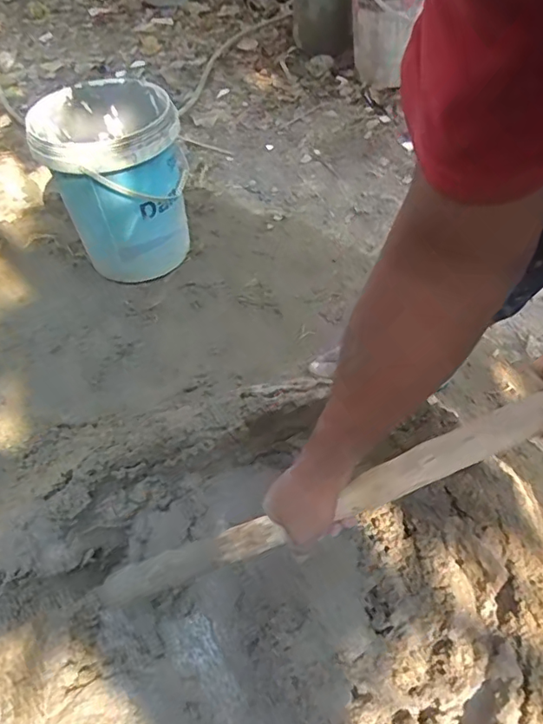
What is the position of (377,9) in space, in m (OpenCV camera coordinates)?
(0.339, -1.125, 1.693)

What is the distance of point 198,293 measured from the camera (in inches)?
52.79

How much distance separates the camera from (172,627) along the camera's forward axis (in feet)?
2.440

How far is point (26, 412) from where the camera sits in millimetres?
1163

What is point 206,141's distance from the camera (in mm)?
1811

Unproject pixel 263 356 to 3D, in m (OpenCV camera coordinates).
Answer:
(-0.019, -0.012, 1.210)

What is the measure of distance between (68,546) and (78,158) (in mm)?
750

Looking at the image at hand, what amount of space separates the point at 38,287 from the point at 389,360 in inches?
51.28

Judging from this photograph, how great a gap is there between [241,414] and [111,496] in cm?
23.1

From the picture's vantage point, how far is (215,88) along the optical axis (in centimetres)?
197.3

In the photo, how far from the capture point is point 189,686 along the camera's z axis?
2.359 feet

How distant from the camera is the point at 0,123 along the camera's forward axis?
6.976 feet

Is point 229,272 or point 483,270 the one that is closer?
point 483,270

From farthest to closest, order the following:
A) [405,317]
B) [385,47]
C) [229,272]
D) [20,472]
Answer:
[385,47], [229,272], [20,472], [405,317]

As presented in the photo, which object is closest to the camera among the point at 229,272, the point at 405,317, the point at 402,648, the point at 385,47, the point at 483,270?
the point at 483,270

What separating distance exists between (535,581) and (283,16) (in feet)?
7.569

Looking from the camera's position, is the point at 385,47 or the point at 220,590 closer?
the point at 220,590

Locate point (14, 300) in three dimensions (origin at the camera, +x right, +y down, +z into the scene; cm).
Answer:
(-69.2, -16.5, 143.6)

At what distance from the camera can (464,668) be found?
2.269ft

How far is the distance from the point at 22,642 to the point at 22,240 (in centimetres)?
118.5

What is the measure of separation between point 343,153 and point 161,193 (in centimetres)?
72.8

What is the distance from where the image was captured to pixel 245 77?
198.6 cm

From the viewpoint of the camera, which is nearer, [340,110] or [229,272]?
[229,272]
